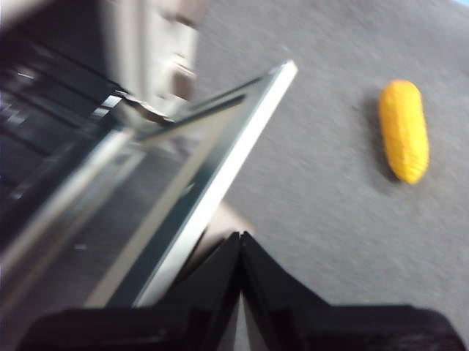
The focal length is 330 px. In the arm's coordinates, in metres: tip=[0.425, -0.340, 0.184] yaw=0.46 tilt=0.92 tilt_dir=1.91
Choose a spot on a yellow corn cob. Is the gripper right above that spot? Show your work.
Yellow corn cob: at (404, 129)
Going straight down, the gripper lands at: (210, 323)
Offset right in the image ~ 0.197 m
Offset up in the image ~ 0.189 m
Image right, in the arm's axes = (cos(yaw), sin(yaw)) = (cos(0.46), sin(0.46)) = (0.896, 0.444)
Image up, in the arm's axes = (-sin(yaw), cos(yaw)) = (-0.444, 0.896)
Move = offset right * image right + offset up * image up = 0.197 * (0.896, 0.444) + 0.189 * (-0.444, 0.896) = (0.093, 0.257) m
Target = tip + move = (0.425, -0.340) + (0.093, 0.257) = (0.518, -0.083) m
Distance to move = sqrt(0.093**2 + 0.257**2) = 0.273 m
Lined up (within 0.02 m)? 0.273 >= 0.02, so no
